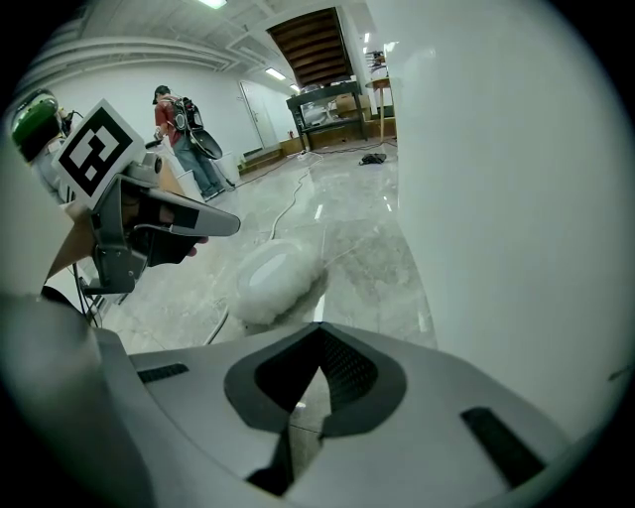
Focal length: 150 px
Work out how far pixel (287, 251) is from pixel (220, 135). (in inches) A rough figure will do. approximately 134 inches
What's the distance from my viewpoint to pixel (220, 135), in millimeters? approximately 2103 millimeters
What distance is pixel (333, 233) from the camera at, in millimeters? approximately 357 millimeters
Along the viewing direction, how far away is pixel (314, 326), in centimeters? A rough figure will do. approximately 10 centimeters
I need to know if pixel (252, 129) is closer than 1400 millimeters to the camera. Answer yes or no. no
